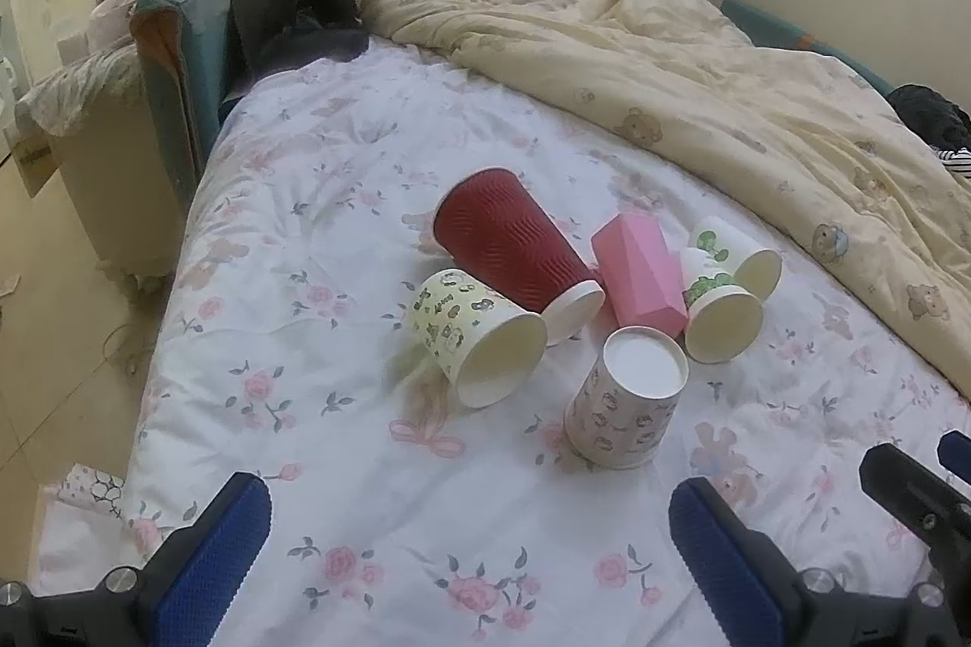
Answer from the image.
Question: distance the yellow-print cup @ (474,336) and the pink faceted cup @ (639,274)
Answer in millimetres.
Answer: 155

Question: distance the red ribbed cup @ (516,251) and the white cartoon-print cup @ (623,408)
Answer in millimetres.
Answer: 138

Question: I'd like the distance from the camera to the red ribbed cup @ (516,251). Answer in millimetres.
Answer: 330

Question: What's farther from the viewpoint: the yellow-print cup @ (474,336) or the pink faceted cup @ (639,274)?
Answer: pink faceted cup

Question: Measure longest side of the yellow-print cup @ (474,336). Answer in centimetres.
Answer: 9.1

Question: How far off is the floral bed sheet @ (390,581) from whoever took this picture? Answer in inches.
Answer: 8.7

